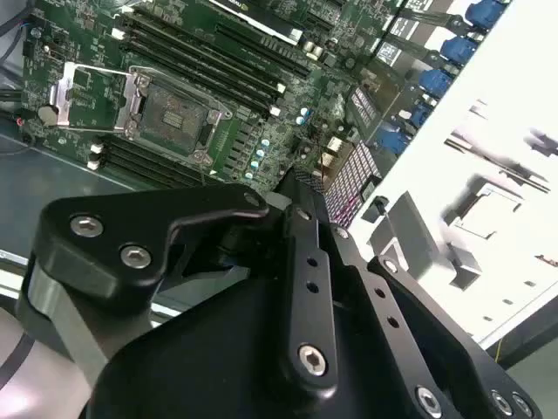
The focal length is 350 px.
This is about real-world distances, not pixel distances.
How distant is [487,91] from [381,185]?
0.707 ft

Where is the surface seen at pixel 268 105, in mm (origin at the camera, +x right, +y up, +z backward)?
(-8, 96, -325)

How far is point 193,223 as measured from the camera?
3.67 inches

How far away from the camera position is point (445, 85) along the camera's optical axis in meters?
0.186

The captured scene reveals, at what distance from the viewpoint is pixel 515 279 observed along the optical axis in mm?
461

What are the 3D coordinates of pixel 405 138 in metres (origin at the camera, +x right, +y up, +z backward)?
(0.080, 0.043, -0.215)

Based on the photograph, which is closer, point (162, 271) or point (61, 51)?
point (162, 271)

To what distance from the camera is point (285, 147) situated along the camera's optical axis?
35.5cm

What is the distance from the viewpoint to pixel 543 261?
1.454 ft

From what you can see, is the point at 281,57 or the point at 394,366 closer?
the point at 394,366

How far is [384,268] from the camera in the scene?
120mm

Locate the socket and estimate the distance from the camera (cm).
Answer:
(174, 113), 33.7 cm

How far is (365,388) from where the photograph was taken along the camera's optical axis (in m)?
0.072

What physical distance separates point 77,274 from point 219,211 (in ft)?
0.137

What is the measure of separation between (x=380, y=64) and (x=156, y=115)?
213mm

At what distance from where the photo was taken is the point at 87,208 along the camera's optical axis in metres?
0.078

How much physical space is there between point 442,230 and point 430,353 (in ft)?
1.149

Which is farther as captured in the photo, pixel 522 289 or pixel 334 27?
pixel 522 289
